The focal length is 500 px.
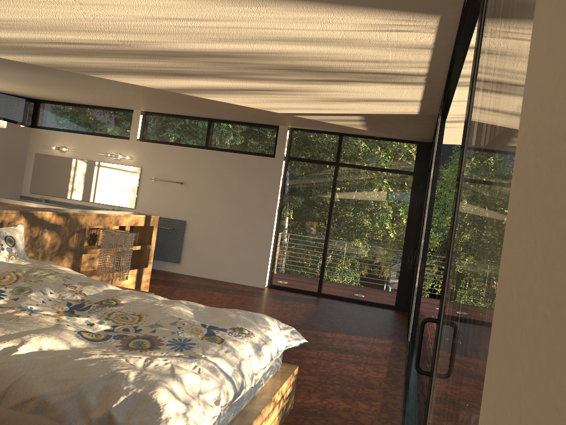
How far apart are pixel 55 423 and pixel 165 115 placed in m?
7.01

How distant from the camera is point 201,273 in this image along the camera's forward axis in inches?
313

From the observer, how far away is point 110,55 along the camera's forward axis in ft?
11.7

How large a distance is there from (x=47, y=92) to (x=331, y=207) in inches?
162

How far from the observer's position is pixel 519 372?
1.07 feet

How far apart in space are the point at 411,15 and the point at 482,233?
7.69ft

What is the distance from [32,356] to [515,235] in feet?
6.50

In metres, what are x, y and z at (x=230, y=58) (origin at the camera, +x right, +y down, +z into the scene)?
(-0.37, -1.09, 3.59)

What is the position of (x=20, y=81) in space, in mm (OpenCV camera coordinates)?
(-2732, -1371, 5461)

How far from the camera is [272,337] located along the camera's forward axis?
2.83 m

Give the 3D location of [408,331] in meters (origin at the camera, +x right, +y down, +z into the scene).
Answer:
(1.44, 1.37, 5.74)

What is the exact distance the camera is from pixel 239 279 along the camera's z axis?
778cm

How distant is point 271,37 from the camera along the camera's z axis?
3176mm

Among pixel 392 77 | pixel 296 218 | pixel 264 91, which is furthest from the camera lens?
pixel 296 218

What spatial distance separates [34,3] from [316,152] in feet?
17.2

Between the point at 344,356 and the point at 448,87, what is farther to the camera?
the point at 344,356

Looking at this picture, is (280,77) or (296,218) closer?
(280,77)

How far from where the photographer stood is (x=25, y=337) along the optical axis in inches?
80.7

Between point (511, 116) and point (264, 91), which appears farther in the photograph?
point (264, 91)

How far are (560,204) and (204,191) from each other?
7.81 metres

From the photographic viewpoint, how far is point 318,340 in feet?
16.4

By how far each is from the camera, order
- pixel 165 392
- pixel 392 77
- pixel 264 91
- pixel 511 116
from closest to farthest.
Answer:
1. pixel 511 116
2. pixel 165 392
3. pixel 392 77
4. pixel 264 91

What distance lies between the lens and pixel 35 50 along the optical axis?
3467mm
